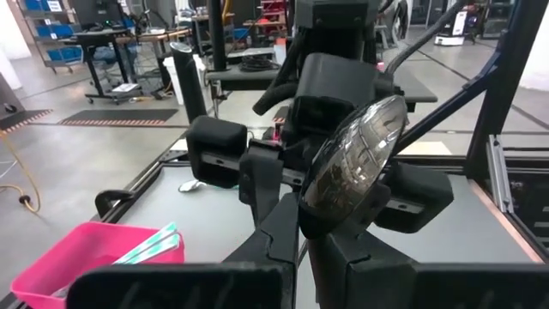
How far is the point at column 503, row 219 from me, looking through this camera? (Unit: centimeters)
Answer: 48.6 centimeters, roughly.
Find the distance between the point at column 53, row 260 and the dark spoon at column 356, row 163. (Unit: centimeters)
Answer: About 49.5 centimeters apart.
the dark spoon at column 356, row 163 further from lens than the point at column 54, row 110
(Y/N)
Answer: N
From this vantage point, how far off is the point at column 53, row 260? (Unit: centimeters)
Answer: Looks like 39.8 centimeters.
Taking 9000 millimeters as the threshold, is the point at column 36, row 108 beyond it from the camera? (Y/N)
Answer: N
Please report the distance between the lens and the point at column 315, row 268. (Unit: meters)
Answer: About 0.085 meters.
